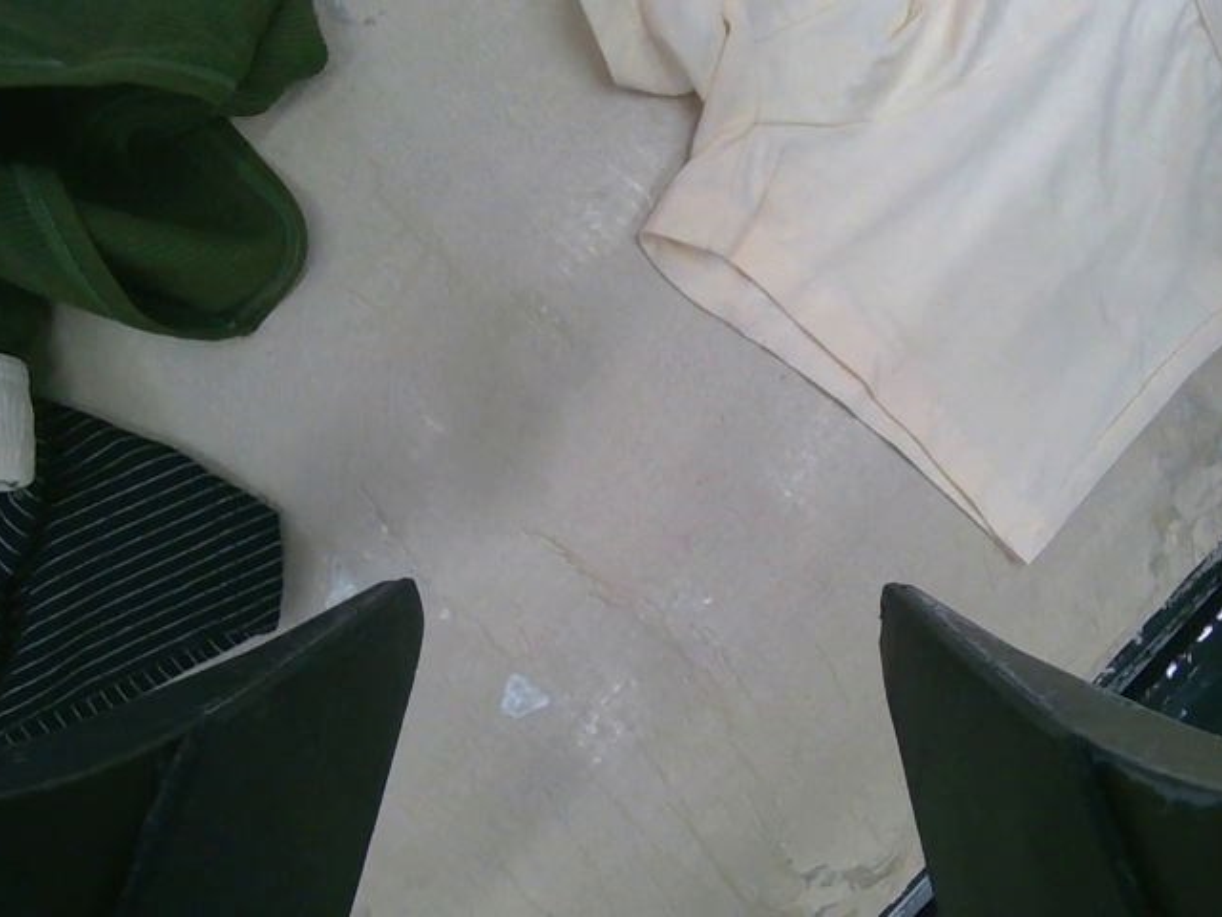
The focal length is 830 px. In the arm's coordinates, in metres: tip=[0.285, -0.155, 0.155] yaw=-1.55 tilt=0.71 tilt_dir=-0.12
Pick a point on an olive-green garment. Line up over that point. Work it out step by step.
Olive-green garment: at (77, 151)
Where the gripper would land: (614, 476)
Error right in the image ≈ -0.147 m
Error up in the image ≈ 0.096 m
Image right, in the arm's axes = (cos(yaw), sin(yaw)) = (cos(-1.55), sin(-1.55)) = (0.021, -1.000)
Image up, in the arm's axes = (-sin(yaw), cos(yaw)) = (1.000, 0.021)
Move = error right × image right + error up × image up = -0.147 × (0.021, -1.000) + 0.096 × (1.000, 0.021) = (0.093, 0.149) m
New position = tip + move = (0.285, -0.155) + (0.093, 0.149) = (0.378, -0.006) m
Length of the move = √(0.093² + 0.149²) = 0.176 m
Lined up before moving (within 0.02 m)? 0.176 ≥ 0.02, so no
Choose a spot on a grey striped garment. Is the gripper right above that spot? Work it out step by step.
Grey striped garment: at (39, 575)
Where the gripper would land: (614, 476)
Error right in the image ≈ -0.179 m
Error up in the image ≈ -0.026 m
Image right, in the arm's axes = (cos(yaw), sin(yaw)) = (cos(-1.55), sin(-1.55)) = (0.021, -1.000)
Image up, in the arm's axes = (-sin(yaw), cos(yaw)) = (1.000, 0.021)
Move = error right × image right + error up × image up = -0.179 × (0.021, -1.000) + (-0.026) × (1.000, 0.021) = (-0.030, 0.178) m
New position = tip + move = (0.285, -0.155) + (-0.030, 0.178) = (0.255, 0.023) m
Length of the move = √((-0.030)² + 0.178²) = 0.181 m
Lined up (within 0.02 m)? 0.181 ≥ 0.02, so no
